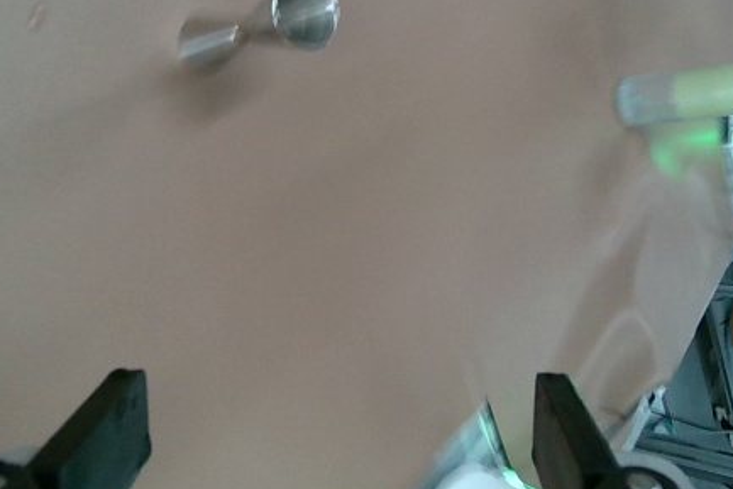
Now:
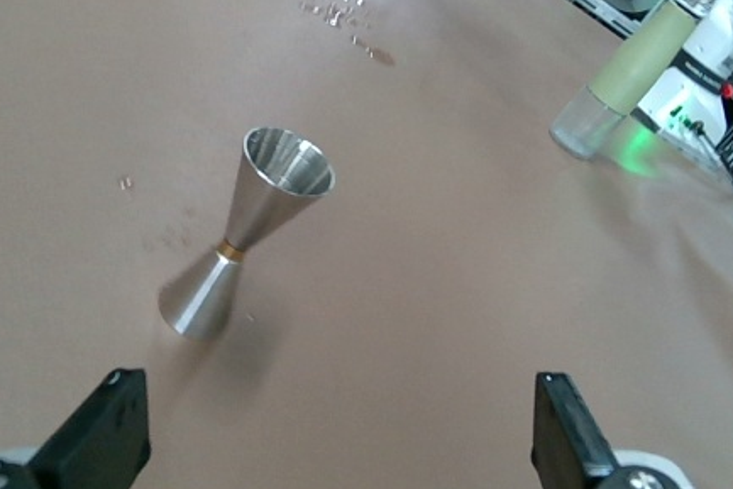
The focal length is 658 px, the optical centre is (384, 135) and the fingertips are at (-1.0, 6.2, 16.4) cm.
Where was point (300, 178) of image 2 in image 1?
[310, 28]
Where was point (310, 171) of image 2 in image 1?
[321, 29]
